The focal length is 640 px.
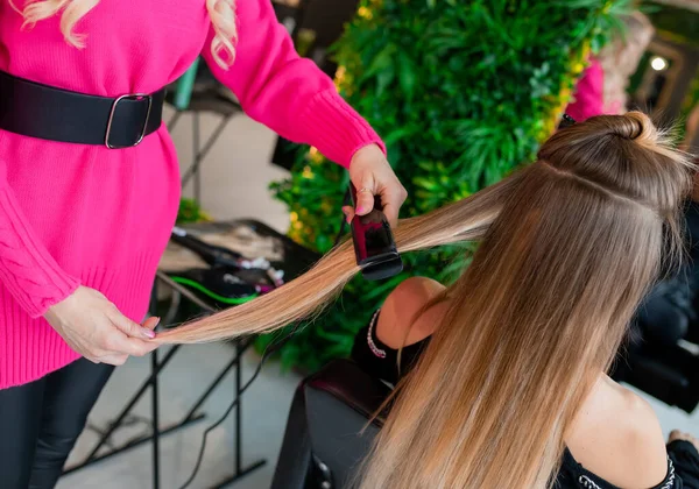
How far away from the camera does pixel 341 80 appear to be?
2.11 meters

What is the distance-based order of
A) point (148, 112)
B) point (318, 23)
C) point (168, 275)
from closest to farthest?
1. point (148, 112)
2. point (168, 275)
3. point (318, 23)

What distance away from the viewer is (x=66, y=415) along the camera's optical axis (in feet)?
3.80

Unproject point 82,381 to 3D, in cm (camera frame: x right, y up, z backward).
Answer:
(-47, -24, -112)

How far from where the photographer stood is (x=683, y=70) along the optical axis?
477 centimetres

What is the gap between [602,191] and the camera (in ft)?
2.64

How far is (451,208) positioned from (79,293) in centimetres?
52

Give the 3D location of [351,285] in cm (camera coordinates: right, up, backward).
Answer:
(1, -14, -216)

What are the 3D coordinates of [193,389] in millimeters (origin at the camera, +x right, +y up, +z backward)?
(-553, -516, -2271)

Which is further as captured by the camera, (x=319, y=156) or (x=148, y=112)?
(x=319, y=156)

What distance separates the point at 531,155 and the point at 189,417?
1371 mm

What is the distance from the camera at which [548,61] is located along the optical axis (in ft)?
5.89

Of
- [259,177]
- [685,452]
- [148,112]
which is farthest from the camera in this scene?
[259,177]

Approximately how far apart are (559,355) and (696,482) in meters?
0.58

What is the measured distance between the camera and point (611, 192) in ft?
2.64

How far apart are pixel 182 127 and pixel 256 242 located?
353 cm

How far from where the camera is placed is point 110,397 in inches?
84.3

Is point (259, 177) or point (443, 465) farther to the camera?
point (259, 177)

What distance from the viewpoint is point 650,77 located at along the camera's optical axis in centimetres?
504

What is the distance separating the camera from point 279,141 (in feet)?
8.04

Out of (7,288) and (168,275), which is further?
(168,275)

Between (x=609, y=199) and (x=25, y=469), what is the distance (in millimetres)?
1000

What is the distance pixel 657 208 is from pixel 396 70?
4.03 ft
